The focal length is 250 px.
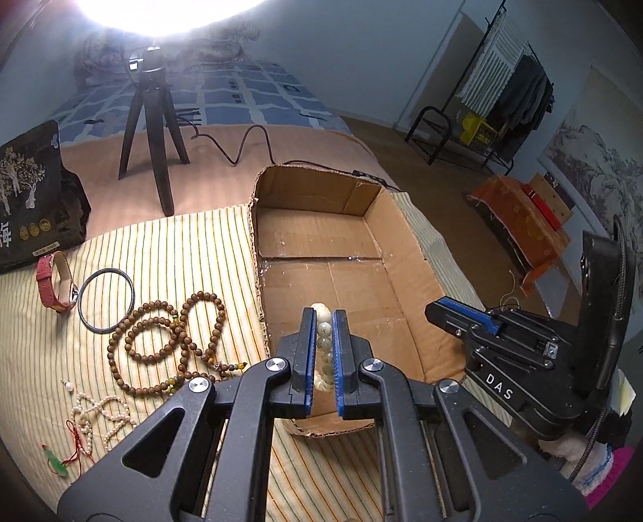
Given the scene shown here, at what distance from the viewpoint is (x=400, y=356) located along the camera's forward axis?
0.228 metres

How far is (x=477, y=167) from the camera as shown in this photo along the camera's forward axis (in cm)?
222.7

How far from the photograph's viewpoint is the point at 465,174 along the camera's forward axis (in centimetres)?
181.0

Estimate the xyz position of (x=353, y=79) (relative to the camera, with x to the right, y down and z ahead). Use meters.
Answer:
(0.221, -1.228, 1.419)

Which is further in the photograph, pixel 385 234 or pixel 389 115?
pixel 389 115

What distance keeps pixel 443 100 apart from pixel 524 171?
1463 millimetres

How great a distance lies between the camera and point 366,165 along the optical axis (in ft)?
1.592

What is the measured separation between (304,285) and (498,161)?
9.586ft

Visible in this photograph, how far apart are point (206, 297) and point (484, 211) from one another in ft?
5.396

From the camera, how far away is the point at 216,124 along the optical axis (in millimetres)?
429

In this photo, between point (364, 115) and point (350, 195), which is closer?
point (350, 195)

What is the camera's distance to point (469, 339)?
13.1 cm

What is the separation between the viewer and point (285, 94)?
709 mm

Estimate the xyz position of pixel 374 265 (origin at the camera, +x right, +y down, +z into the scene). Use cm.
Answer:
(6.3, 1.4, 29.8)

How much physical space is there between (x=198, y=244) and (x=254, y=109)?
1.541 ft

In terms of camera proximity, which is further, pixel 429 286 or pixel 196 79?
pixel 196 79

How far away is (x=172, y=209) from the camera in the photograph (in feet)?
0.861

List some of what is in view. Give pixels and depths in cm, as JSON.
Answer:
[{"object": "clothes rack", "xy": [494, 100], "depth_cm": 134.6}]
